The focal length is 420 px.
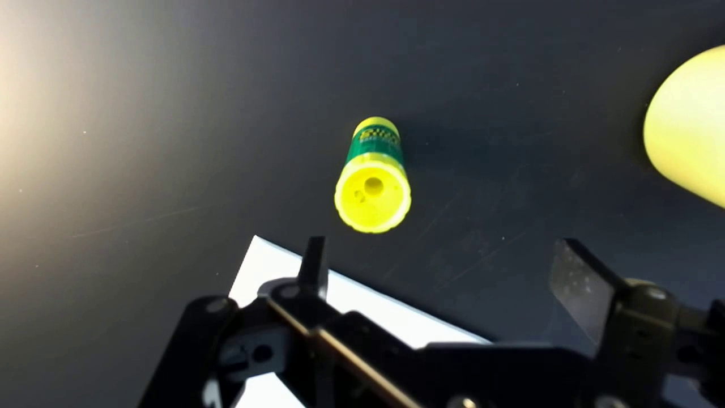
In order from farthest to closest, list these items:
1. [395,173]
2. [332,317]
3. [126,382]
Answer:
[126,382] → [395,173] → [332,317]

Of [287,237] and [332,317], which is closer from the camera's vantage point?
[332,317]

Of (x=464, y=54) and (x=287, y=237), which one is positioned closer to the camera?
(x=464, y=54)

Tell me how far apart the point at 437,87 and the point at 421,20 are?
40 mm

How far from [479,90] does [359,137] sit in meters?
0.095

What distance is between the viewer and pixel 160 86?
0.266m

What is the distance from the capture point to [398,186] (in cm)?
16.9

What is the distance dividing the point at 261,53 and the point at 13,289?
0.897 feet

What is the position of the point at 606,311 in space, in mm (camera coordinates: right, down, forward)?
(73, 32, 126)

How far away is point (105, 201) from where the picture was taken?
0.295 meters

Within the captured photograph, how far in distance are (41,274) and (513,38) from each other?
0.377 meters

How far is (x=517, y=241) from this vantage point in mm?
296

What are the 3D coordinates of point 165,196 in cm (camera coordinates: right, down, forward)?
(-14.0, -0.7, 29.2)

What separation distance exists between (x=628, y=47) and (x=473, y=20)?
0.311ft

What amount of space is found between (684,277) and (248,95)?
33.1 cm

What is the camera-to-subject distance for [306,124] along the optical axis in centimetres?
27.1

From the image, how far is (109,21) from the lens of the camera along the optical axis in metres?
0.252

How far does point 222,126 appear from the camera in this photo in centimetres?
27.3

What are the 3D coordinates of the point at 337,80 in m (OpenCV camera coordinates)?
(-0.018, -0.079, 0.260)

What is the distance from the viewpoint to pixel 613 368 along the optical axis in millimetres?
80

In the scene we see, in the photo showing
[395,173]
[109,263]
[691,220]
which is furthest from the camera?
[109,263]

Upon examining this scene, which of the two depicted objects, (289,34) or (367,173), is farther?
(289,34)

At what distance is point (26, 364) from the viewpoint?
1.155 feet
